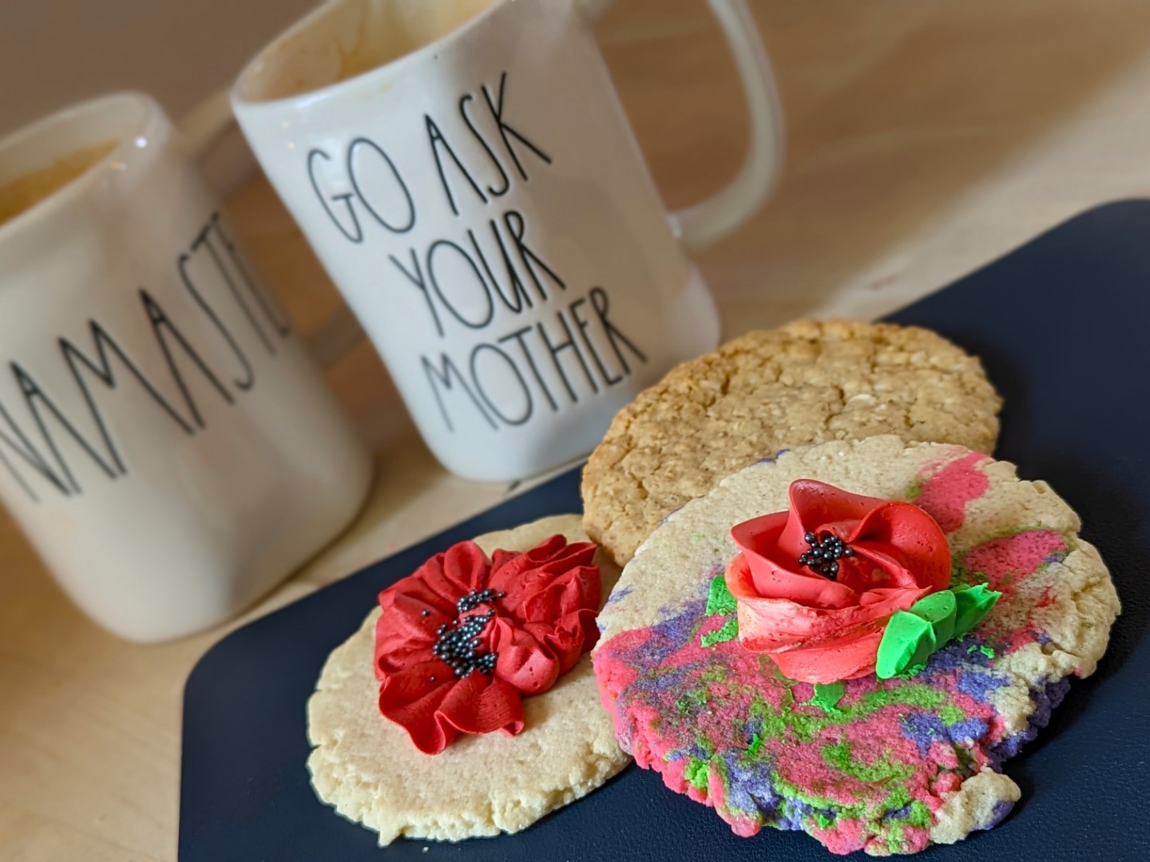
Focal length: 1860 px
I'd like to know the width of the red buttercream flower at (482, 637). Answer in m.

~0.053m

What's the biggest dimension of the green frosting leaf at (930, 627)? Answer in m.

~0.025m

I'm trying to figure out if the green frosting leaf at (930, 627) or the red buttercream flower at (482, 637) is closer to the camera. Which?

the green frosting leaf

